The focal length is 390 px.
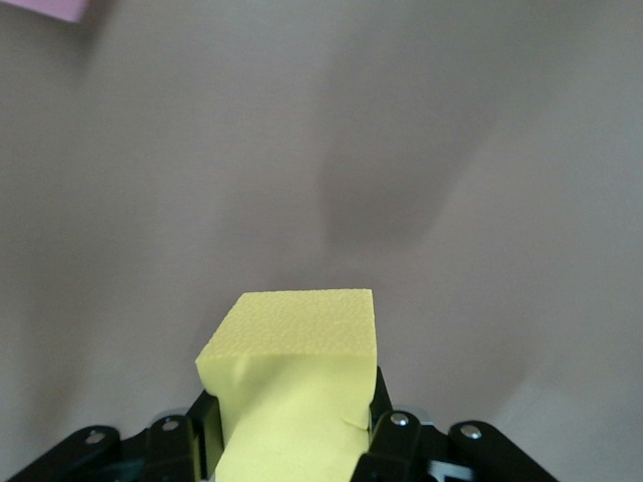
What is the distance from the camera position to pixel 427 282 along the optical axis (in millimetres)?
287

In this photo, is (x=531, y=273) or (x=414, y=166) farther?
(x=531, y=273)

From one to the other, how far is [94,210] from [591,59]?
329 millimetres

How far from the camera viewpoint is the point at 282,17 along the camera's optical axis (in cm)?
22.0

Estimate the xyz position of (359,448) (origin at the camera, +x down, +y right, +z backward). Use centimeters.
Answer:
(6.5, 1.1, -12.3)

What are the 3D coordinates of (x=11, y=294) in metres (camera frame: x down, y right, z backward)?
(0.037, -0.220, -0.272)

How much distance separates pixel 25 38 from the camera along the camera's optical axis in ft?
0.707

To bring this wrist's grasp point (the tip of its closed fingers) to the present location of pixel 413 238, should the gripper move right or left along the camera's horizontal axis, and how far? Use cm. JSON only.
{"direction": "right", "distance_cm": 7.4}

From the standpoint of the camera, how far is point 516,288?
0.964 ft

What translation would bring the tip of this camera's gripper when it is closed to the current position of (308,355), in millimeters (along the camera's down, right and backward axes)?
(-25, 6, 45)

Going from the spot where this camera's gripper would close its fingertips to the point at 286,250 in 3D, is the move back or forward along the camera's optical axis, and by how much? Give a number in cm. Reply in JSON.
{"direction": "forward", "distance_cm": 10.8}

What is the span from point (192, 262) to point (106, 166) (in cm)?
8.2

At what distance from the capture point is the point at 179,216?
0.847ft

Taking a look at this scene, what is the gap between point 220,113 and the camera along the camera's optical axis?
0.777 ft

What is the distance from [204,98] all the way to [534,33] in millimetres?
202

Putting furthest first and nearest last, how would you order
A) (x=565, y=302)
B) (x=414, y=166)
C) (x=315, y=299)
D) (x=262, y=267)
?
(x=565, y=302), (x=262, y=267), (x=414, y=166), (x=315, y=299)

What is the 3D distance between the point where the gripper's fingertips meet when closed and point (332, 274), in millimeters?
124

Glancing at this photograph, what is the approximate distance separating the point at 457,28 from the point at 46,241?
0.295m

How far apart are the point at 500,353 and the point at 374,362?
0.242m

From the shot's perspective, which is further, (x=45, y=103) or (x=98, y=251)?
(x=98, y=251)

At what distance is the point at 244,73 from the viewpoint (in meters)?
0.229

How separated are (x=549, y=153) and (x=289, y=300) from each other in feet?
0.681

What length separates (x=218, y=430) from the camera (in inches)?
5.13

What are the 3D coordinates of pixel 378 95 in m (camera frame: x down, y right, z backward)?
(-0.090, 0.033, -0.238)

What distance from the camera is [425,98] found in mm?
241

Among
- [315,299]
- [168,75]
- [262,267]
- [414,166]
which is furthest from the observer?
[262,267]

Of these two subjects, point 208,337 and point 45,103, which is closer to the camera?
point 45,103
